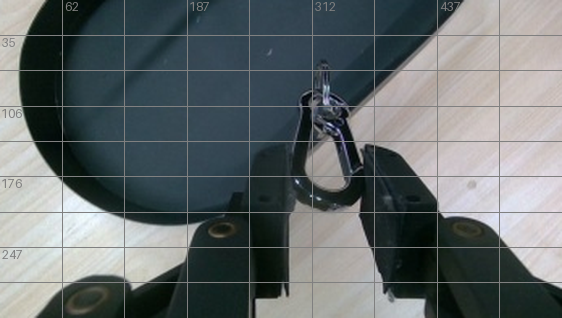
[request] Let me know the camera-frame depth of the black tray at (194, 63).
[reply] around 21.7 centimetres
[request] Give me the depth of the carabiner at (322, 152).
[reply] around 22.6 centimetres
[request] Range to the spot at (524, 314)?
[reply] around 4.9 centimetres
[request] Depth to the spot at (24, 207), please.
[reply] around 21.8 centimetres
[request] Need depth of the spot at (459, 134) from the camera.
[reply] around 23.1 centimetres
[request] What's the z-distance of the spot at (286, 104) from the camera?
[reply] around 22.3 centimetres
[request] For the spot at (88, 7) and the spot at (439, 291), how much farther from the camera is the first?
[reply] around 14.0 centimetres
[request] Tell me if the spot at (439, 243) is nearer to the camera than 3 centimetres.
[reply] nope
